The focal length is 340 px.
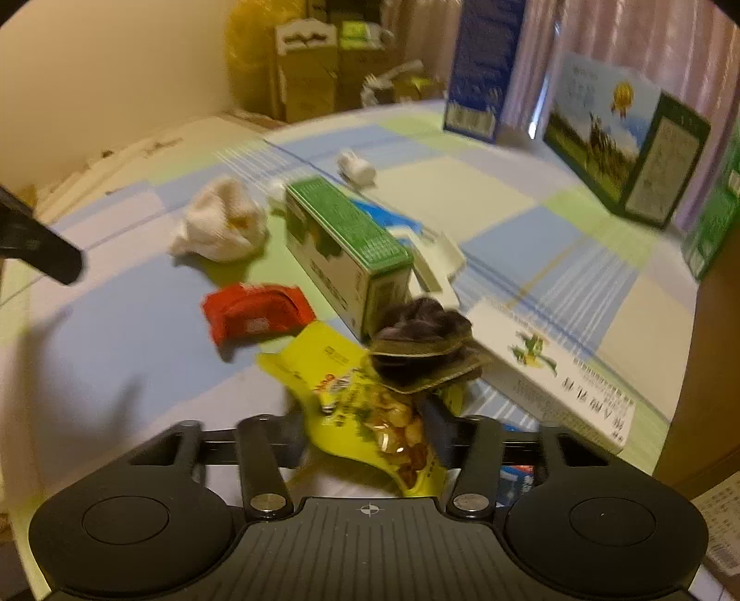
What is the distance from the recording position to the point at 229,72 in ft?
3.996

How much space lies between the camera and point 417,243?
9.35 inches

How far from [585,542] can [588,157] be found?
56.5 cm

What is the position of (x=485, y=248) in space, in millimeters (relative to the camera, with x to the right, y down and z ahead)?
(101, -62, 285)

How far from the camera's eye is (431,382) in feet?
0.436

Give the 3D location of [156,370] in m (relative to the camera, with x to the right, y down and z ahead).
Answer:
(-0.126, 0.029, 0.177)

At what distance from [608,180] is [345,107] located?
3.162 feet

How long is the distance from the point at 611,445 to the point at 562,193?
367 millimetres

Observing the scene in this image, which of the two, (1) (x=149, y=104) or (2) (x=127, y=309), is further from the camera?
(1) (x=149, y=104)

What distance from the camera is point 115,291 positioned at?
21.6cm

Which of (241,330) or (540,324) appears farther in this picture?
(540,324)

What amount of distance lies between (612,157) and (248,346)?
510mm

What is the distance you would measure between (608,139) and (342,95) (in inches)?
36.70

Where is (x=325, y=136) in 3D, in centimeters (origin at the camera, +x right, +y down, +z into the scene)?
(-6.1, -26.0, 43.8)

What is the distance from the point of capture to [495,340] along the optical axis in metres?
0.184

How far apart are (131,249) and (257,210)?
12.9 cm

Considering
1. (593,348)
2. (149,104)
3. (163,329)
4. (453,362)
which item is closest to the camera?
(453,362)

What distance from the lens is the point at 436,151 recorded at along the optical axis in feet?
1.414

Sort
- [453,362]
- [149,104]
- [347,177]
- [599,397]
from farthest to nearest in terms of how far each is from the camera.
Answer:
[149,104], [347,177], [599,397], [453,362]

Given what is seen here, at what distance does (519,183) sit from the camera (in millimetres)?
393

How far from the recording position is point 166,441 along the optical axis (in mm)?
77

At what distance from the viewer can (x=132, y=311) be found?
0.204m
